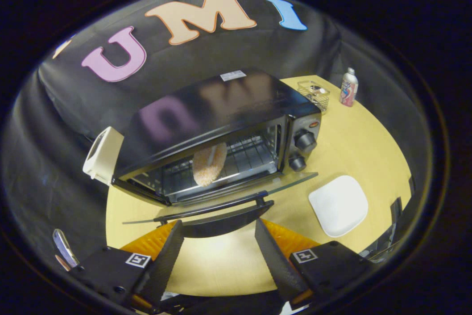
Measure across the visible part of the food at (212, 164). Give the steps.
Physical size ≈ 6.0 cm
Edge pixels: (193, 172), (224, 160)
Apparent size = √((224 - 193)² + (172 - 160)²) = 33 px
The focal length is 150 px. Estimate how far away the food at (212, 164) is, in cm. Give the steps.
Distance from the camera = focal length · physical size / apparent size = 150 · 6.0 / 33 = 27.3 cm
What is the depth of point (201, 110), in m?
0.20
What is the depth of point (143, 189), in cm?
24.0
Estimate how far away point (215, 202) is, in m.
0.33
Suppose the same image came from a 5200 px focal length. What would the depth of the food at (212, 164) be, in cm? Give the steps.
Distance from the camera = focal length · physical size / apparent size = 5200 · 6.0 / 33 = 945.5 cm
